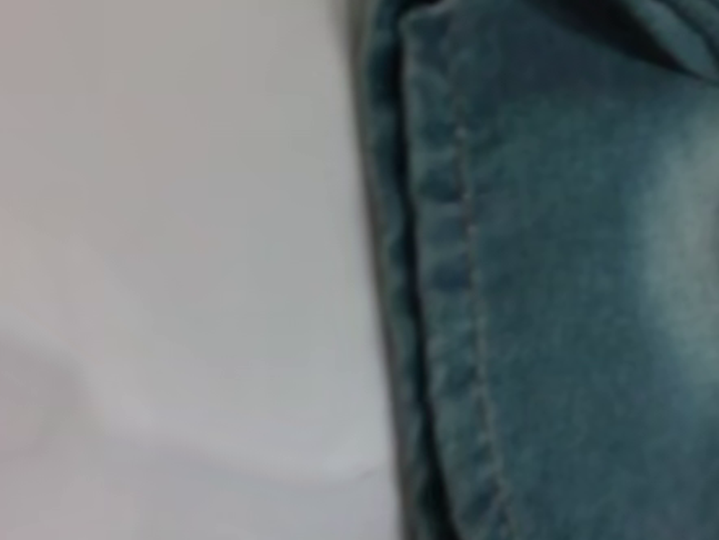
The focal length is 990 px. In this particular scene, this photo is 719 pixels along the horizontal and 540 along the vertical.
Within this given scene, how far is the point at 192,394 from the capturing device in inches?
6.37

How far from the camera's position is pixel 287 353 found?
17.5cm

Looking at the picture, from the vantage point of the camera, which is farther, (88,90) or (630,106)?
(630,106)

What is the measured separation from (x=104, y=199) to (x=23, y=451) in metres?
0.039

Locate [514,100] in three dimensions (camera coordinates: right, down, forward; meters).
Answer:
(0.034, -0.037, 0.215)

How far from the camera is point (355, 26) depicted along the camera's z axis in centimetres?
18.9

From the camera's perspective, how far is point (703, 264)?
0.886 ft

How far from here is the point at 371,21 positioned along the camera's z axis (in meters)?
0.184

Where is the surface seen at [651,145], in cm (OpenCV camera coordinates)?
(7.5, -3.2, 25.3)

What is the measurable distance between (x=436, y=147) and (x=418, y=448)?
0.059 m

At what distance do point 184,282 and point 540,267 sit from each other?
89mm

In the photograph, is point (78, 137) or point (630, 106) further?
point (630, 106)

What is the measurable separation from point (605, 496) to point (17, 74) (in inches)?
6.32

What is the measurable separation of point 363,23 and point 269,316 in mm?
59

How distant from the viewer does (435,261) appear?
0.195 metres

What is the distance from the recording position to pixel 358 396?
18.5 cm

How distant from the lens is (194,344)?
162 millimetres

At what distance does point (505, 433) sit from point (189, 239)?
8.4cm

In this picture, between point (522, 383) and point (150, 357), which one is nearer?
point (150, 357)

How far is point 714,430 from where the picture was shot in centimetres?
26.9

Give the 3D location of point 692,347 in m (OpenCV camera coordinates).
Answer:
(0.090, 0.021, 0.264)
